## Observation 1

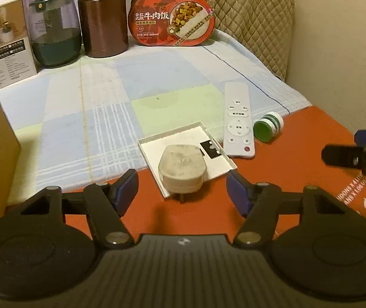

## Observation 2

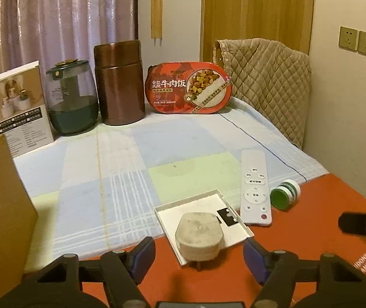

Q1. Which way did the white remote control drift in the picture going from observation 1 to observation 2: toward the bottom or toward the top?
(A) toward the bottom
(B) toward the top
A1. (A)

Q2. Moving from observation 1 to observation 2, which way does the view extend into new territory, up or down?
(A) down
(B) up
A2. (B)

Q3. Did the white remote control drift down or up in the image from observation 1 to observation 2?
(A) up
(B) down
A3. (B)

